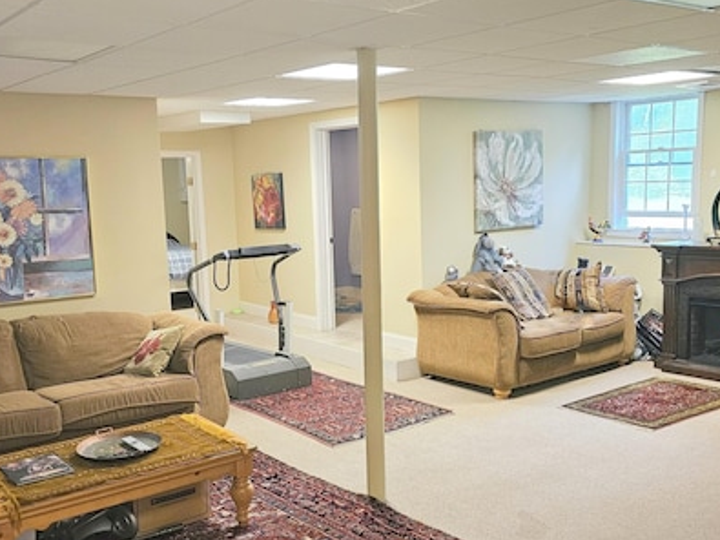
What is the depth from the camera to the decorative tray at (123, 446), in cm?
371.8
